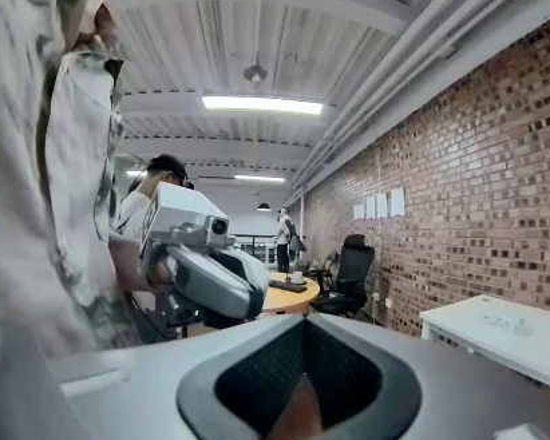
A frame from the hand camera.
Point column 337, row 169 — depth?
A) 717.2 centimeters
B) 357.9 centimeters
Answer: B) 357.9 centimeters
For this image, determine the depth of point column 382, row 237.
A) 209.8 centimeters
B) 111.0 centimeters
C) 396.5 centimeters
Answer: A) 209.8 centimeters
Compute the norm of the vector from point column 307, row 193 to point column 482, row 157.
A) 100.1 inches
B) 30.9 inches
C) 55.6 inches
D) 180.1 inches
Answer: D) 180.1 inches
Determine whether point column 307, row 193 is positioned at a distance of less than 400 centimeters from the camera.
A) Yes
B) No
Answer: B) No
